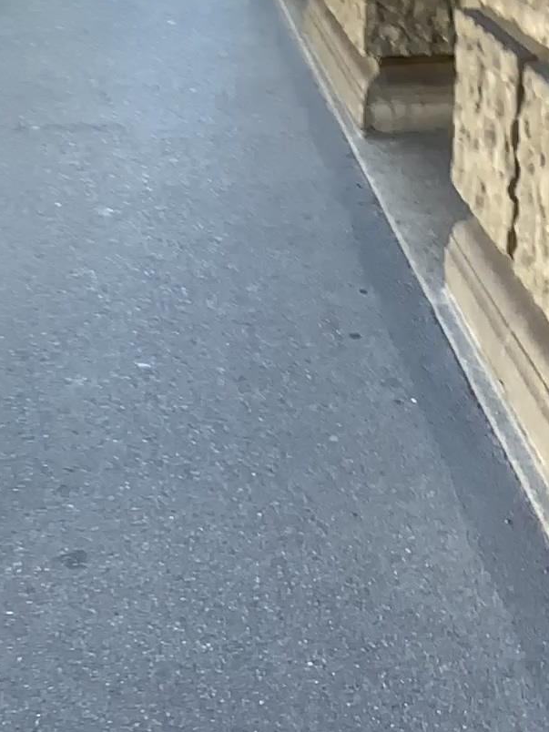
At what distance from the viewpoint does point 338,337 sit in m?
3.58

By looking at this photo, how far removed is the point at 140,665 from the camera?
2.36 meters

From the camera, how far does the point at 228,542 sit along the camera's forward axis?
270 centimetres

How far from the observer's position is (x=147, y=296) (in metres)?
3.88

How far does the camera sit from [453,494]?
283cm

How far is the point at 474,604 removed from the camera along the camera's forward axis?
2488 mm

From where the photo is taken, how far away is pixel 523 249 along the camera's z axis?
3.00 meters

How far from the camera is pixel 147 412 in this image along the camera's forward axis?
127 inches

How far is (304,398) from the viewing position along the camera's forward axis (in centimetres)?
326
